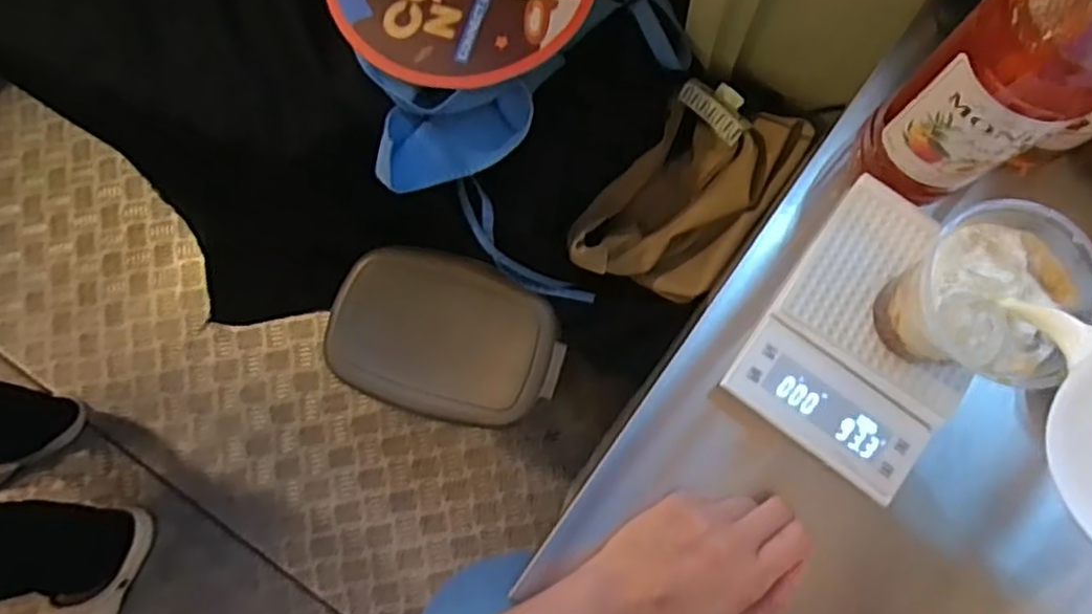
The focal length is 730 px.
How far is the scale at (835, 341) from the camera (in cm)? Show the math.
Edge pixels: (940, 226), (789, 438)
Real span ~ 17.5 cm
Span in pixels = sqrt((940 - 789)**2 + (438 - 226)**2) = 260 px
Depth = focal length * real span / span in pixels = 730 * 17.5 / 260 = 49.1 cm
